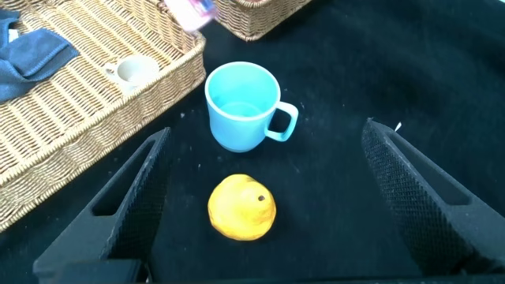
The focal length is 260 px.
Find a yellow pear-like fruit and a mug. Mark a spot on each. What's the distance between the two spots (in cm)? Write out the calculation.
Yellow pear-like fruit: at (242, 210), depth: about 24.2 cm
Mug: at (134, 72), depth: about 33.9 cm
Offset across the image: about 21.5 cm
Depth offset = 33.9 - 24.2 = 9.7 cm
Distance = sqrt(offset across the image^2 + depth offset^2) = sqrt(21.5^2 + 9.7^2) = 23.6 cm
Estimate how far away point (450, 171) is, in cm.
35.7
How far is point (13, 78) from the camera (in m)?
0.318
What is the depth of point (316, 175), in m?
0.335
